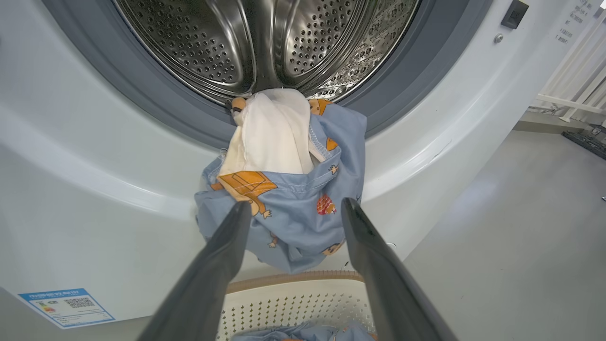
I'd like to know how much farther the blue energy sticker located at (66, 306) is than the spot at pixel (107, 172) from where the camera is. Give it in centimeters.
around 7.1 cm
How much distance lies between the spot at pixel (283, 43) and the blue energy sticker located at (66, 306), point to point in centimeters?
around 53.1 cm
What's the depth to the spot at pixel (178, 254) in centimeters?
around 25.2 cm
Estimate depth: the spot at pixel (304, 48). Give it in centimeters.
around 49.5 cm
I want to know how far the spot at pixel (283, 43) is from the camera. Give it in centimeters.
around 47.8 cm
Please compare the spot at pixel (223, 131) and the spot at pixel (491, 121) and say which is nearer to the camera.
the spot at pixel (223, 131)
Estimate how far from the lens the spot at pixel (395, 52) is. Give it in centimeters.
around 27.4 cm
